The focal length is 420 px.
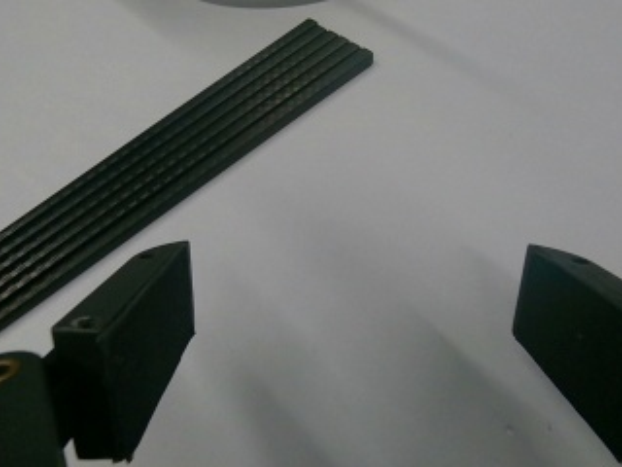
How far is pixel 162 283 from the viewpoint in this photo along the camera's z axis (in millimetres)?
78

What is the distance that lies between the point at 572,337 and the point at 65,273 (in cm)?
14.2

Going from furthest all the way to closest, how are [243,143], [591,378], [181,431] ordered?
1. [243,143]
2. [181,431]
3. [591,378]

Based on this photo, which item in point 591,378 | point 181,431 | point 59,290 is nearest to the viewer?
point 591,378

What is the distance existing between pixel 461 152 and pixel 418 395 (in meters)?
0.09

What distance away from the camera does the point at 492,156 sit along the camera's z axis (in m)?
0.15

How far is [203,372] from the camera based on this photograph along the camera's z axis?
12.1 centimetres

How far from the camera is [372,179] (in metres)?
0.15

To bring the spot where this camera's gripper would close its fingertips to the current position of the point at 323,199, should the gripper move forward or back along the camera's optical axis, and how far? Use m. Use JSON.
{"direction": "forward", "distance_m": 0.036}

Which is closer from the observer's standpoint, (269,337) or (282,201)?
(269,337)

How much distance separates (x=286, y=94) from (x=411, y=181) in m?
0.06

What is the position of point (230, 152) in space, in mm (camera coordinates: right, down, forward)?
(-30, -30, 157)

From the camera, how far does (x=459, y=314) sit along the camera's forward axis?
12.5 centimetres

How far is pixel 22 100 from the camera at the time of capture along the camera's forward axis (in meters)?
0.19

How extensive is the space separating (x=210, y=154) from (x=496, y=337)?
11.5cm

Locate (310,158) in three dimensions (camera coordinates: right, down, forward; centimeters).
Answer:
(0.0, -2.8, 15.8)

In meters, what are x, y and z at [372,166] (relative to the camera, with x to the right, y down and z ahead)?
(0.022, -0.025, 0.155)

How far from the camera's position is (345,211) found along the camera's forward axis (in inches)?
5.72

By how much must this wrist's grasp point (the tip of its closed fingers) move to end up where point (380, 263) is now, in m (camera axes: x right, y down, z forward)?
(0.013, 0.003, 0.022)

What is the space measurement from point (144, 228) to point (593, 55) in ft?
0.64

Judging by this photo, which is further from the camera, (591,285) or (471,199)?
(471,199)

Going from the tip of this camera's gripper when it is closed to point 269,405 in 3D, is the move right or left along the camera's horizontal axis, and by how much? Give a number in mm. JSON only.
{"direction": "left", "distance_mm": 21}

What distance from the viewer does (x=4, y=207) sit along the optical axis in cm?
15.6

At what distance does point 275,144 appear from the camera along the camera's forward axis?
0.535ft

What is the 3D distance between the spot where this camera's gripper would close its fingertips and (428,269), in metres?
0.04

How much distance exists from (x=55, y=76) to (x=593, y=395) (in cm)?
22.9

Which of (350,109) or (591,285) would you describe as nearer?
(591,285)
